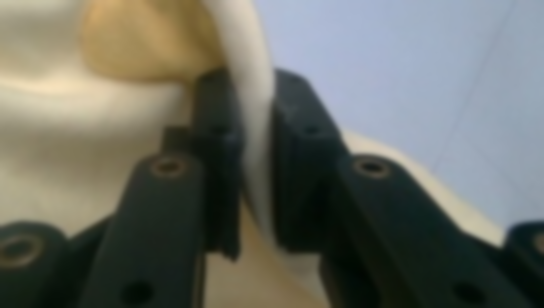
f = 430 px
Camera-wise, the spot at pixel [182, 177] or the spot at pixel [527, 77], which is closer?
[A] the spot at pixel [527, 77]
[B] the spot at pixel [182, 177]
[B]
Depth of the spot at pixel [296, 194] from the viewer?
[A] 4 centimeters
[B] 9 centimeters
[B]
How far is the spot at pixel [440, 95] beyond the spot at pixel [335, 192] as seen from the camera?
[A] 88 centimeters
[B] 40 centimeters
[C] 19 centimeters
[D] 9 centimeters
[C]
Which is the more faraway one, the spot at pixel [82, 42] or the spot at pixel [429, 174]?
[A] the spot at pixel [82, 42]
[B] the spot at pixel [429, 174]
[B]
